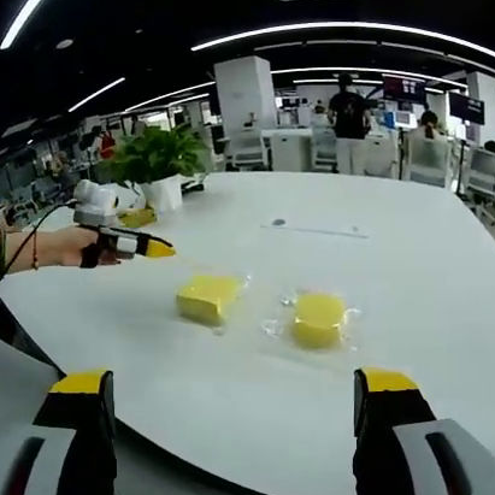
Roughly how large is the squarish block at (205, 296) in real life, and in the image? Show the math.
Physical size ≈ 8.6 cm
Opposite edges: (195, 321), (215, 276)
Apparent size = √((215 − 195)² + (321 − 276)²) = 49 px
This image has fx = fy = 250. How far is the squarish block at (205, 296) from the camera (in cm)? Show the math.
Depth = focal length × physical size / apparent size = 250 × 8.6 / 49 = 43.9 cm
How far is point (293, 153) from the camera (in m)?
3.063
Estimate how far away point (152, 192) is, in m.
0.841
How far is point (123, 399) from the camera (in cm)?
29.9
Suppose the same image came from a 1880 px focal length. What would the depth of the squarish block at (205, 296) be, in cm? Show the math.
Depth = focal length × physical size / apparent size = 1880 × 8.6 / 49 = 330.0 cm
